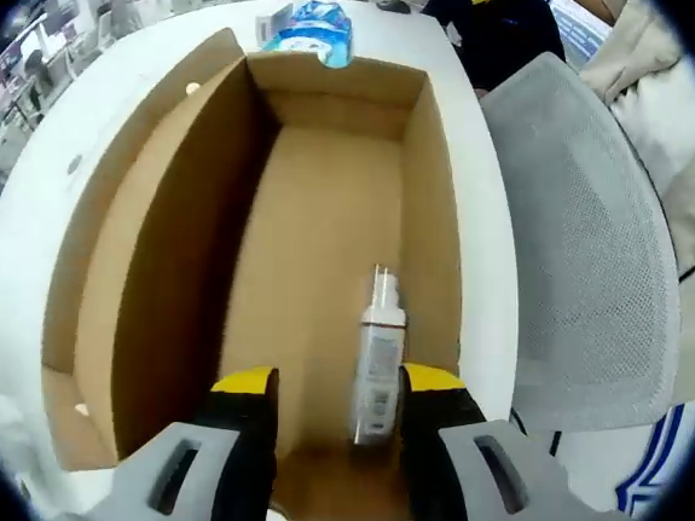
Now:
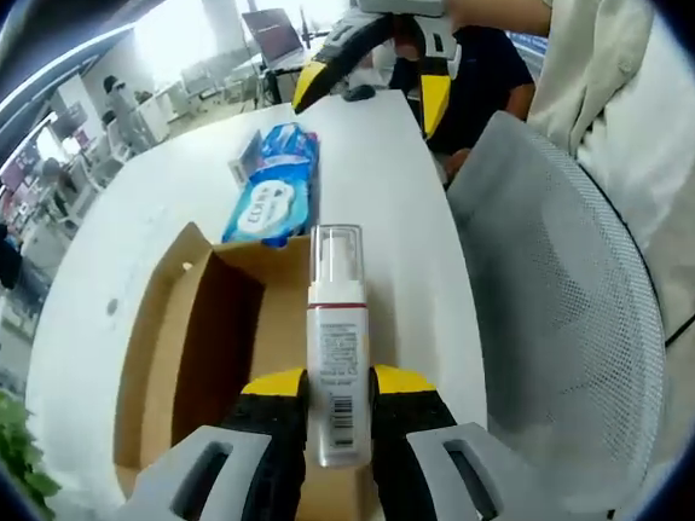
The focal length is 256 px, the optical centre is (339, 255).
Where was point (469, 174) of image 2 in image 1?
[503, 95]
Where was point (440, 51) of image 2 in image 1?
moved
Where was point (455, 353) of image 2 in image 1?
[490, 236]
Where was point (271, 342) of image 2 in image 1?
[284, 181]
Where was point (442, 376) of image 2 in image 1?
[480, 256]
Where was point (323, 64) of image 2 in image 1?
out of view
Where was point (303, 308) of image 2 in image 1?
[330, 151]
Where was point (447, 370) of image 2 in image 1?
[484, 251]
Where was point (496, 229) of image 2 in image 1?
[525, 144]
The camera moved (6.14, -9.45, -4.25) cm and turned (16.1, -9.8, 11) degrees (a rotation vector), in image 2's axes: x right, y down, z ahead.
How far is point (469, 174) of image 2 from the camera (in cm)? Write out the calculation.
Same point in image 1: (503, 95)
Lens distortion: too large to triangulate
Depth by eye: about 32.5 cm
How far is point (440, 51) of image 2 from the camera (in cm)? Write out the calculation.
Same point in image 1: it moved, so can't triangulate
Depth by eye: about 13.6 cm
